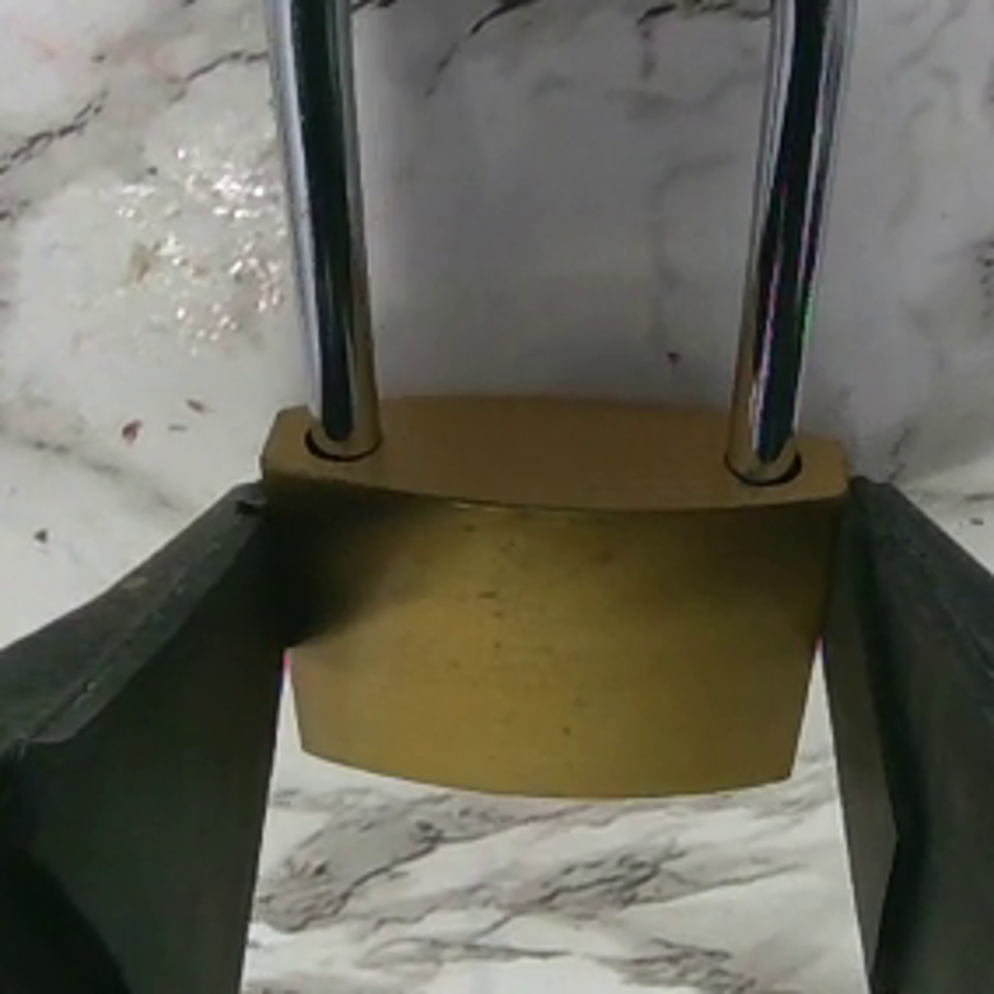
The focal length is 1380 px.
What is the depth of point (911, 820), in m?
0.108
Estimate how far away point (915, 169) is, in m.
0.130
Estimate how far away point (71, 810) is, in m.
0.080
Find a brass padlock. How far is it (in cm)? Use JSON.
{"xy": [561, 593], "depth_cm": 13.7}
